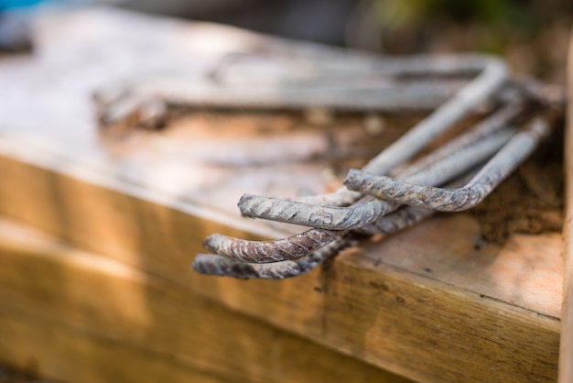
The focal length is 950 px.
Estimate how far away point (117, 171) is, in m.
0.572
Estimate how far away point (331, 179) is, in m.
0.556
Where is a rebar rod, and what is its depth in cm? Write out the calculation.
Position in the image: (454, 195)
Endpoints: (350, 188), (547, 133)
Span in the image = sqrt((547 - 350)^2 + (188 - 133)^2) = 205 px
Physical span ≈ 9.6 cm
Distance = focal length * physical span / span in the image = 950 * 9.6 / 205 = 44.5 cm
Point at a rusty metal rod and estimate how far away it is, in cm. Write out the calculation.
Position in the image: (371, 204)
Endpoints: (243, 213), (510, 136)
Span in the image = sqrt((510 - 243)^2 + (213 - 136)^2) = 278 px
Physical span ≈ 12.8 cm
Distance = focal length * physical span / span in the image = 950 * 12.8 / 278 = 43.7 cm
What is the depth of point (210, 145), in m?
0.605
